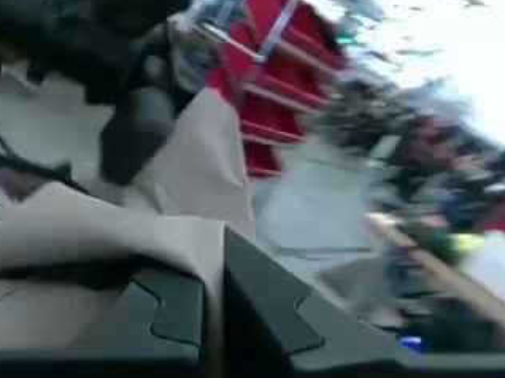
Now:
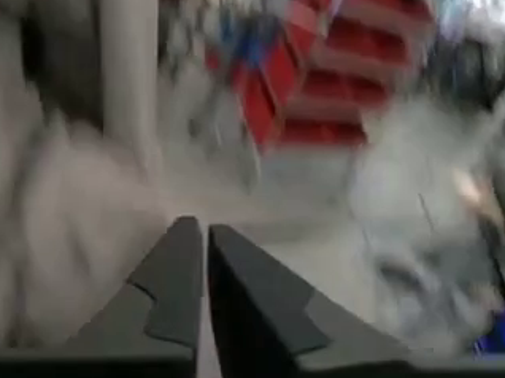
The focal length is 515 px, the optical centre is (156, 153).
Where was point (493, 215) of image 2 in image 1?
[399, 242]
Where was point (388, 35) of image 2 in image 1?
[308, 72]
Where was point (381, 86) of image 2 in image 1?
[295, 119]
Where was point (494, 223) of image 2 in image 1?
[400, 249]
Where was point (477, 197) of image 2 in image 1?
[384, 226]
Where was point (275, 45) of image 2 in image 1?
[209, 70]
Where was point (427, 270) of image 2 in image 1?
[335, 294]
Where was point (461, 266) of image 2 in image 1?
[366, 288]
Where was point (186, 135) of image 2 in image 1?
hidden
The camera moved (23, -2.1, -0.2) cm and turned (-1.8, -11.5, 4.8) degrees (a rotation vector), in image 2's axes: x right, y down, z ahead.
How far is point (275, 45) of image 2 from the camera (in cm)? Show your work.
Match in image 1: (209, 70)
Lens distortion: small
Without the rotation = (209, 70) rotated by (1.8, 11.5, -4.8) degrees = (309, 41)
Parallax in x = 309 − 275 = 34 px
Pixels from centre = 309 − 156 = 153 px
Depth = (focal length × move right − pixels from centre × move ahead) / parallax = (515 × 23 − 153 × (-0.2)) / 34 = (11845 − (-30.6)) / 34 = 11875.6 / 34 = 349.3 cm
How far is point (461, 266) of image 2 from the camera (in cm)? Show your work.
Match in image 1: (366, 288)
Lens distortion: small
Without the rotation = (366, 288) rotated by (1.8, 11.5, -4.8) degrees = (509, 261)
Parallax in x = 509 − 461 = 48 px
Pixels from centre = 509 − 156 = 353 px
Depth = (focal length × move right − pixels from centre × move ahead) / parallax = (515 × 23 − 353 × (-0.2)) / 48 = (11845 − (-70.6)) / 48 = 11915.6 / 48 = 248.2 cm
